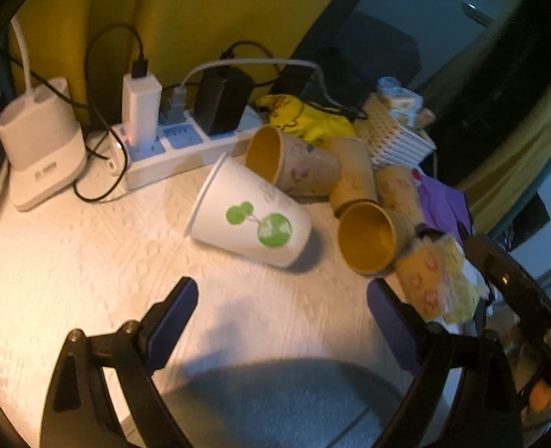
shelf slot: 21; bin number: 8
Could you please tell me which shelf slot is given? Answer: Shelf slot 21
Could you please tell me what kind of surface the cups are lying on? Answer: They are on a light-coloured tabletop.
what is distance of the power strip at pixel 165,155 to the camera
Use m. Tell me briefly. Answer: 0.180m, roughly.
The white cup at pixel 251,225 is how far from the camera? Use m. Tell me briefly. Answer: I'd estimate 0.148m.
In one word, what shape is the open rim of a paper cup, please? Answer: Round
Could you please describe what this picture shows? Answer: A black two-fingered gripper reaches over a light table where a white paper cup with a green leaf design lies on its side, near several brown cups, a power strip with plugs and a yellow crumpled item.
